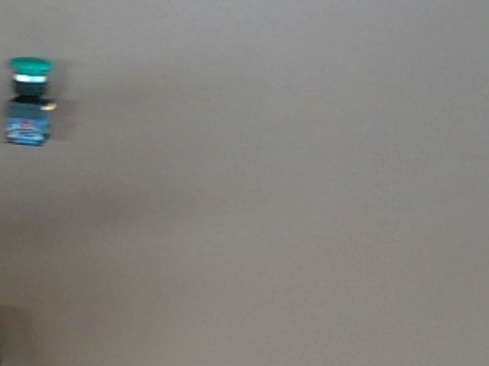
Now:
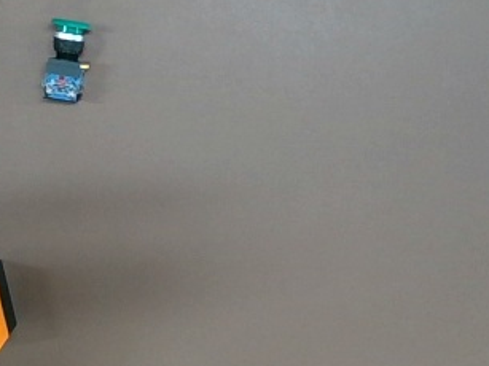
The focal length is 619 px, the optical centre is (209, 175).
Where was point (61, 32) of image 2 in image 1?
[21, 75]
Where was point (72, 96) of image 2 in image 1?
[38, 138]
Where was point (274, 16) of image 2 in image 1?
[245, 41]
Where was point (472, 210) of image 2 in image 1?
[449, 224]
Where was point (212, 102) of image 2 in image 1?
[184, 133]
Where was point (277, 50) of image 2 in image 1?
[249, 76]
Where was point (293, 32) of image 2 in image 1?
[265, 57]
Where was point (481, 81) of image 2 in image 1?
[458, 97]
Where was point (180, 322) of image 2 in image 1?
[164, 349]
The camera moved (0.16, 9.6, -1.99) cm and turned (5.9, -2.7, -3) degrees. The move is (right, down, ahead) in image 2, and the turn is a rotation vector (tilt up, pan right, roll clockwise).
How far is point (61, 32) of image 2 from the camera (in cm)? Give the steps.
Match in image 1: (21, 75)
Lens distortion: small
Corrected for the turn = (21, 75) rotated by (-5.9, 2.7, 3) degrees = (58, 132)
Shift in y = 132 - 32 = 100 px
Pixels from centre = 132 - 175 = -43 px
Depth = (focal length * move down - pixels from centre * move ahead) / shift = (619 * 9.6 - (-43) * (-1.99)) / 100 = (5942.4 - 85.57) / 100 = 5856.83 / 100 = 58.6 cm
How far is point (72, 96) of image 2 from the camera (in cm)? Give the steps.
Match in image 1: (38, 138)
Lens distortion: small
Corrected for the turn = (38, 138) rotated by (-5.9, 2.7, 3) degrees = (70, 194)
Shift in y = 194 - 96 = 98 px
Pixels from centre = 194 - 175 = 19 px
Depth = (focal length * move down - pixels from centre * move ahead) / shift = (619 * 9.6 - 19 * (-1.99)) / 98 = (5942.4 - (-37.81)) / 98 = 5980.21 / 98 = 61.0 cm
